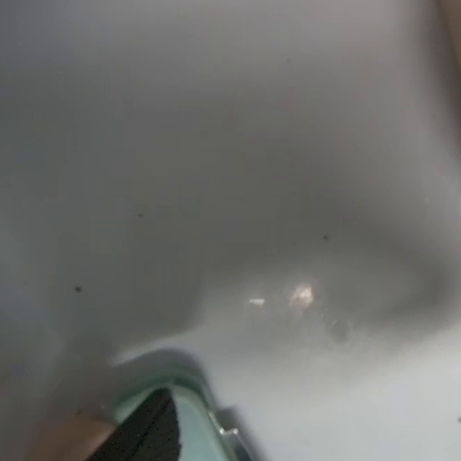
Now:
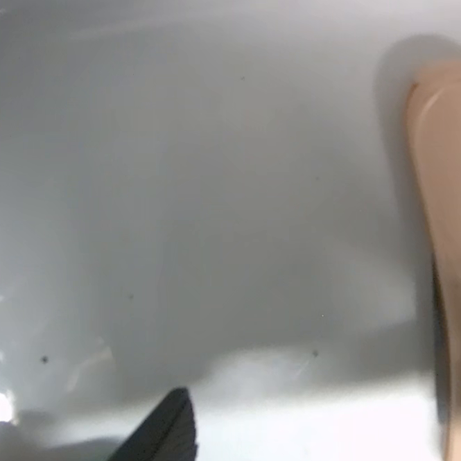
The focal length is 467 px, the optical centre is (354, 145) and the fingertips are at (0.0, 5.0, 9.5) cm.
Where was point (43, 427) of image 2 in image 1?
[90, 351]
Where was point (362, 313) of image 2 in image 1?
[372, 179]
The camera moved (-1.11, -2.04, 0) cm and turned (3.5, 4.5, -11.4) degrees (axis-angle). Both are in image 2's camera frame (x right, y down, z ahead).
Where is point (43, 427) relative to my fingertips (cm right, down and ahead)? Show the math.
Same point in image 1: (90, 351)
Lens distortion: small
Corrected for the turn = (90, 351) rotated by (-3.5, -4.5, 11.4) degrees = (-11, 333)
Shift in y = 333 − 427 = -94 px
Pixels from centre = 333 − 145 = 188 px
Depth = (focal length × move down − pixels from centre × move ahead) ÷ shift = (467 × (-2.04) − 188 × 0) ÷ (-94) = (-952.68 − 0) ÷ (-94) = -952.68 ÷ (-94) = 10.1 cm
Right of the camera ≈ -6.8 cm
Down from the camera ≈ 5.7 cm
Offset = (right, down, depth) − fingertips = (-6.8, 5.7, 10.1) − (0.0, 5.0, 9.5) = (-6.8, 0.7, 0.6) cm
Between the fingers? no
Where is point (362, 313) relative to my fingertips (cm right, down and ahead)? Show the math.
Same point in image 1: (372, 179)
Lens distortion: small, but non-square pixels can throw off triangulation
Depth by eye ≈ 10.6 cm
Right of the camera ≈ 0.2 cm
Down from the camera ≈ 3.6 cm
Offset = (right, down, depth) − fingertips = (0.2, 3.6, 10.6) − (0.0, 5.0, 9.5) = (0.2, -1.4, 1.1) cm
Between the fingers? no
